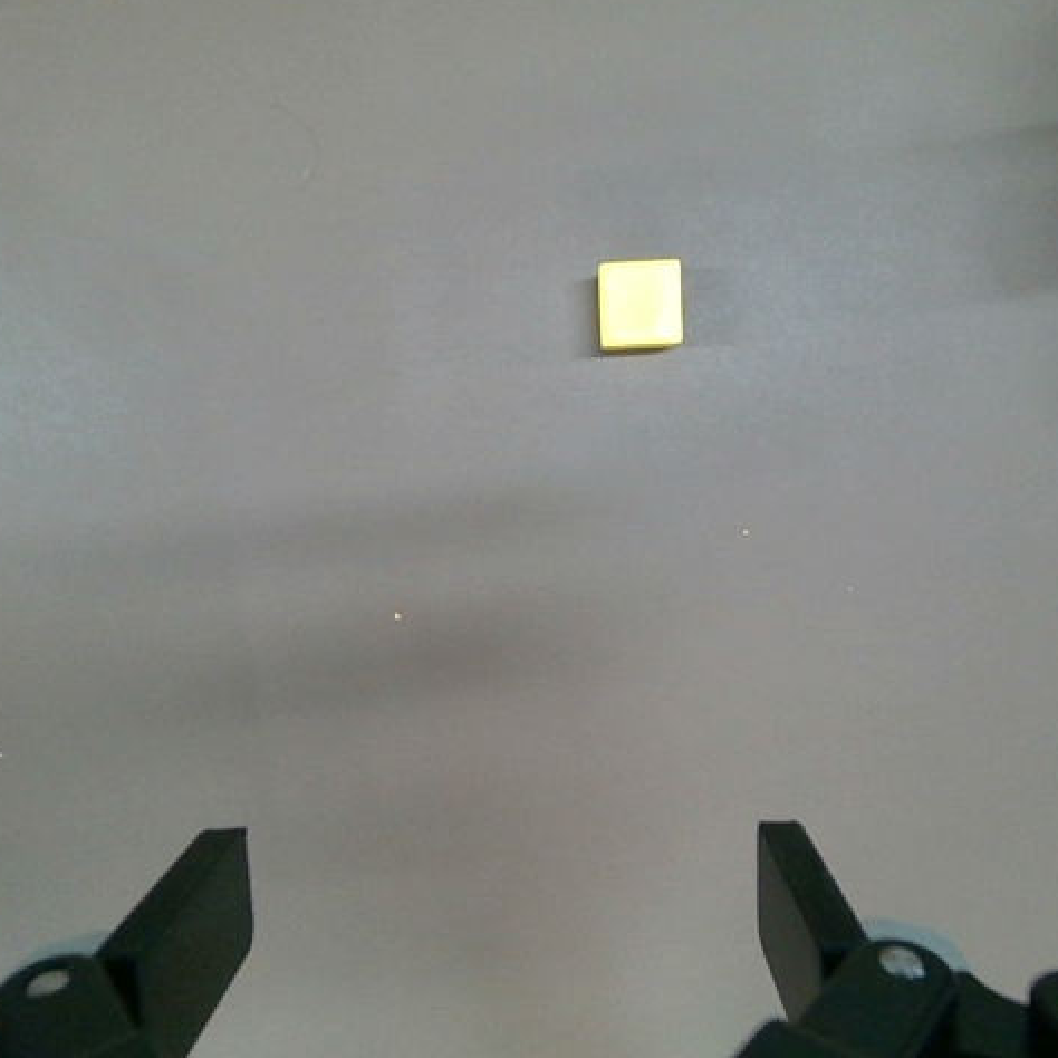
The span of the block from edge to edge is 5cm.
